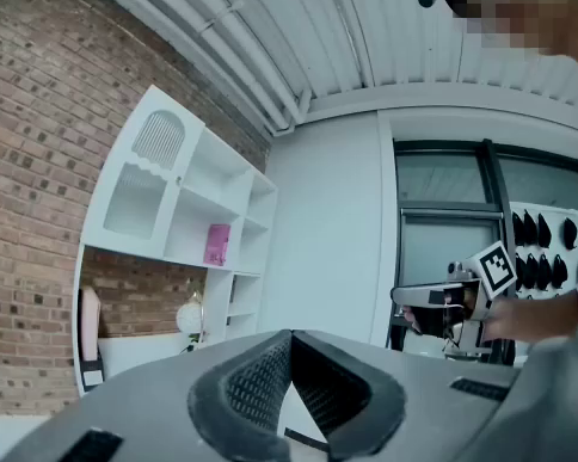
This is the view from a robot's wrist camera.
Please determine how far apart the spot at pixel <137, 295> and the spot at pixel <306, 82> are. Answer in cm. They're about 212.8 cm apart.
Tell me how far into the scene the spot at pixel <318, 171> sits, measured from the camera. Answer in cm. It's about 149.1 cm away.
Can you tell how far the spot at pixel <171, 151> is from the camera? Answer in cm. Approximately 65.8 cm.
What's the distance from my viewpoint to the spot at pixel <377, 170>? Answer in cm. Somewhere near 125.7 cm.
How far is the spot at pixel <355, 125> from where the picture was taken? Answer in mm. It's 1480 mm away.
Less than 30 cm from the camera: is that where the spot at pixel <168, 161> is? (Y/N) N.
